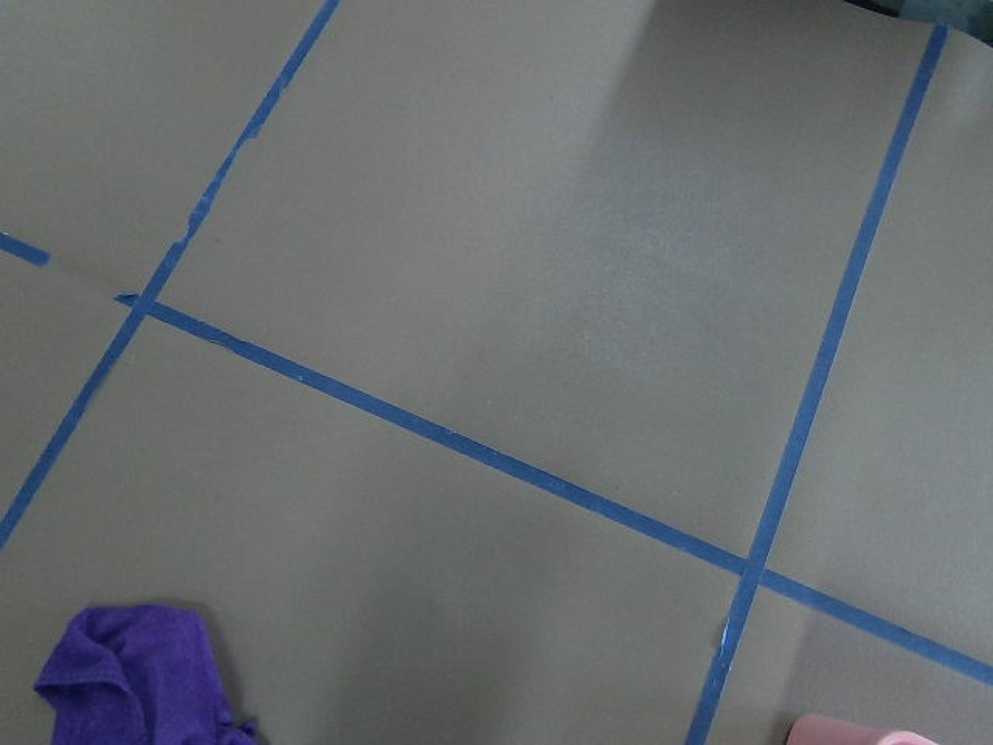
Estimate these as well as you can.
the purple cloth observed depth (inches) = 14.6
